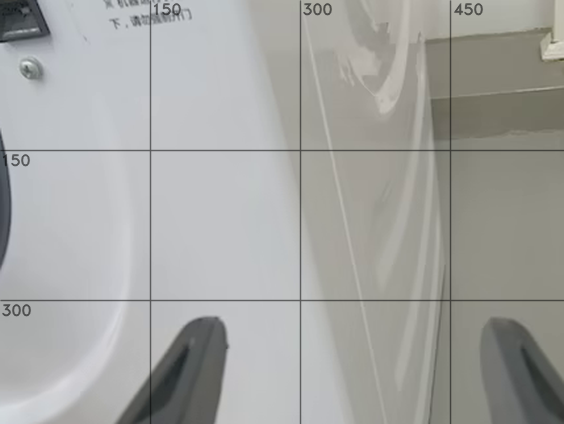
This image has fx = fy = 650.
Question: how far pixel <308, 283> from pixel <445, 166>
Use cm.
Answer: 70.8

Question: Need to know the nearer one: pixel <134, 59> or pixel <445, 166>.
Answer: pixel <134, 59>

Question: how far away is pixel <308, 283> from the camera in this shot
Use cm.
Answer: 26.9

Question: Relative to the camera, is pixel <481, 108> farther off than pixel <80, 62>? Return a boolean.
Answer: True

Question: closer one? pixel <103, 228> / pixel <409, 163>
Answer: pixel <103, 228>

